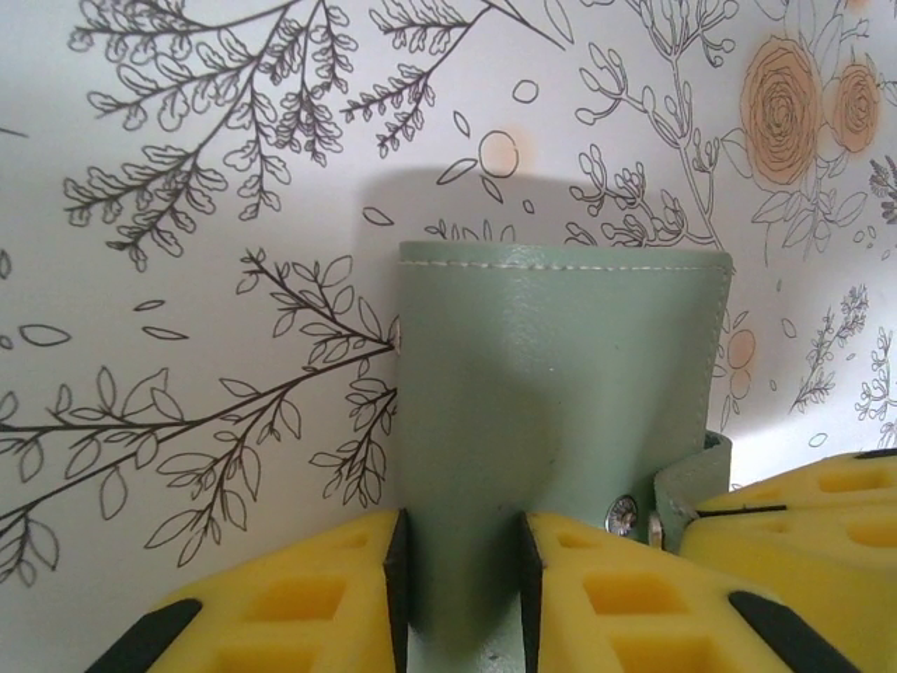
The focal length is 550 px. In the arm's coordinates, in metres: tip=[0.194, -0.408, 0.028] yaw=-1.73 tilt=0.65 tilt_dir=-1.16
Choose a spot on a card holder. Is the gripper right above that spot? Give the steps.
Card holder: pixel (561, 379)
Going straight down, the gripper lands at: (463, 537)
Gap right in the image ≈ 0.013 m
Gap up in the image ≈ 0.028 m
Image right, in the arm's axes = (cos(yaw), sin(yaw)) = (cos(-1.73), sin(-1.73)) = (-0.159, -0.987)
Image up, in the arm's axes = (-sin(yaw), cos(yaw)) = (0.987, -0.159)
Move = gap right × image right + gap up × image up = 0.013 × (-0.159, -0.987) + 0.028 × (0.987, -0.159) = (0.026, -0.017) m
Goal = tip + move = (0.194, -0.408) + (0.026, -0.017) = (0.220, -0.425) m
Distance to move = √(0.026² + (-0.017)²) = 0.031 m
Lined up (within 0.02 m)? 0.031 ≥ 0.02, so no
